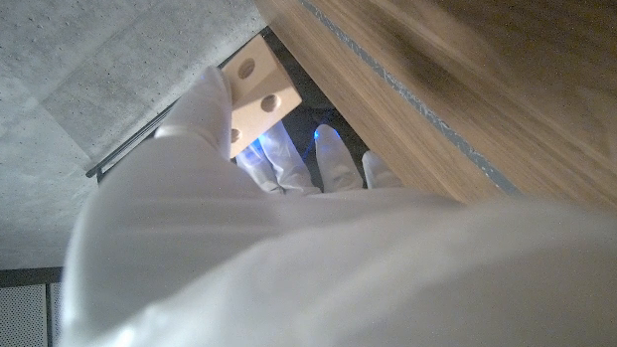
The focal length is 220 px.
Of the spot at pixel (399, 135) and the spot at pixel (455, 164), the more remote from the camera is the spot at pixel (399, 135).
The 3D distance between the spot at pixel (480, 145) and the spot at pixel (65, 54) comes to 930 millimeters.
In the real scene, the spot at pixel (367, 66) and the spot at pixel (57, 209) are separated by 1271 millimeters, point to point.
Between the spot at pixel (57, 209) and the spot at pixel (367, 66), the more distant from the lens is the spot at pixel (57, 209).
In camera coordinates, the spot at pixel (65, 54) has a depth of 583 millimeters.
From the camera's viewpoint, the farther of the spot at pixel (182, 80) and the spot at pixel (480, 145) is the spot at pixel (182, 80).
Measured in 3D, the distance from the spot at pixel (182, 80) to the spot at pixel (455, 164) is 870 millimeters.
